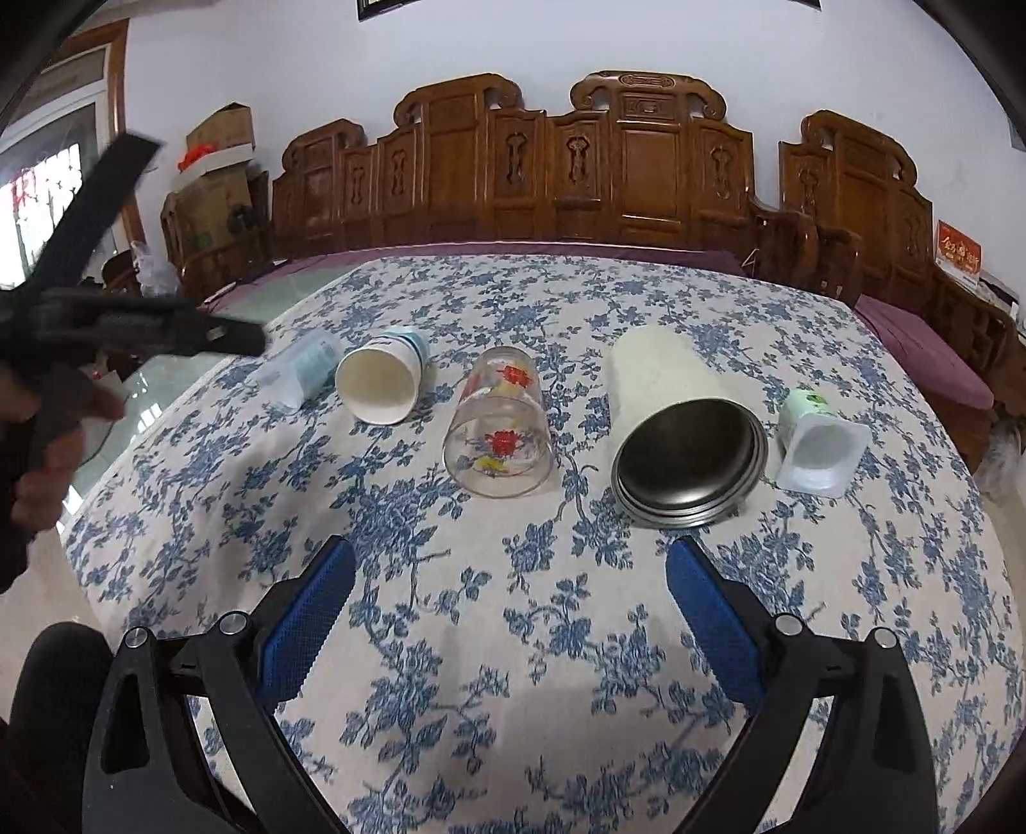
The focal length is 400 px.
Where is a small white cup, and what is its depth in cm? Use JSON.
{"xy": [376, 378], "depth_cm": 30.6}
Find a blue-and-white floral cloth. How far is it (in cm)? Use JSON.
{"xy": [511, 673], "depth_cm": 16.6}
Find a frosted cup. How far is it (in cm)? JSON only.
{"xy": [497, 450], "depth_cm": 27.8}
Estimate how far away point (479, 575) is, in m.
0.211
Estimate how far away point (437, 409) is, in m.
0.334
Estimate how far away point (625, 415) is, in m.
0.200
